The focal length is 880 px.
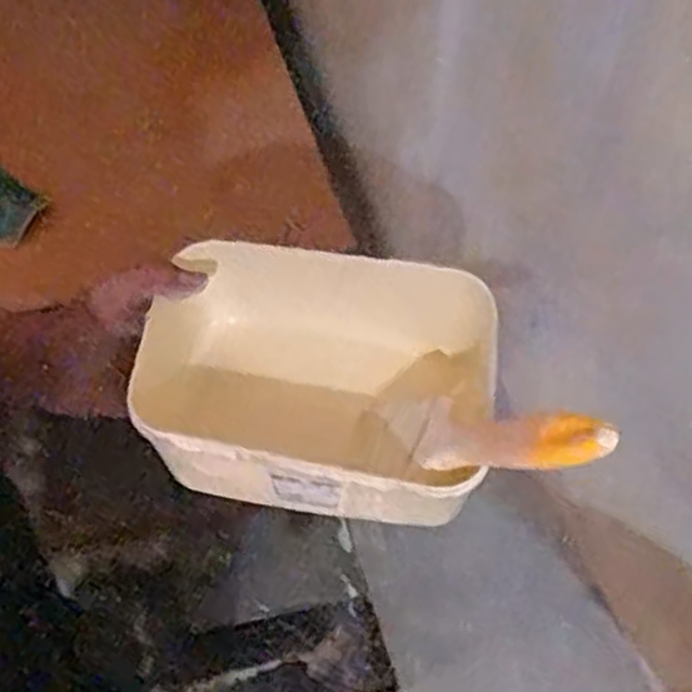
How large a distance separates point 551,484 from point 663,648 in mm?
140

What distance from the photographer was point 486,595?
4.603ft

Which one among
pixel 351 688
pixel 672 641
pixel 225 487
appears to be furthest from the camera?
pixel 351 688

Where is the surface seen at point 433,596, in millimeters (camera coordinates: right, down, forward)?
(140, 401, 1414)

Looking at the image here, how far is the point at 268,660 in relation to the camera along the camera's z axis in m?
1.357

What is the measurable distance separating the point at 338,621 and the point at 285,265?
3.308 ft

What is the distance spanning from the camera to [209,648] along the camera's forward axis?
1.358m

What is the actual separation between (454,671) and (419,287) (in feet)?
3.285

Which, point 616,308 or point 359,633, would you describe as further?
point 359,633

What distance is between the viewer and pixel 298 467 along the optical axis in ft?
1.463

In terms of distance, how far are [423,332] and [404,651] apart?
37.96 inches

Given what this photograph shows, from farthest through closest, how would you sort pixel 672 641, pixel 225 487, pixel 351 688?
1. pixel 351 688
2. pixel 672 641
3. pixel 225 487

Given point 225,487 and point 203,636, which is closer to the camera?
point 225,487

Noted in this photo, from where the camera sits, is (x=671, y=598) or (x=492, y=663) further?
(x=492, y=663)

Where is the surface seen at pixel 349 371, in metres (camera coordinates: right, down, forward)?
(0.002, 0.017, 0.583)

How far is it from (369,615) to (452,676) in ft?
0.517

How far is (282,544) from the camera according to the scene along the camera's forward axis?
1.465 meters

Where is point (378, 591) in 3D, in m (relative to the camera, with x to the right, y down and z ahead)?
(0.052, 0.397, 1.426)

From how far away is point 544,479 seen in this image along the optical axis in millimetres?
674

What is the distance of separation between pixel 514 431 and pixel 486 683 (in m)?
1.043

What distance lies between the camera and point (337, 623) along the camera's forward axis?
1401 mm

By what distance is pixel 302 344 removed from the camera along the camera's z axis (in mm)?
575

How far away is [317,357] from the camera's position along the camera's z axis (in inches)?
22.87
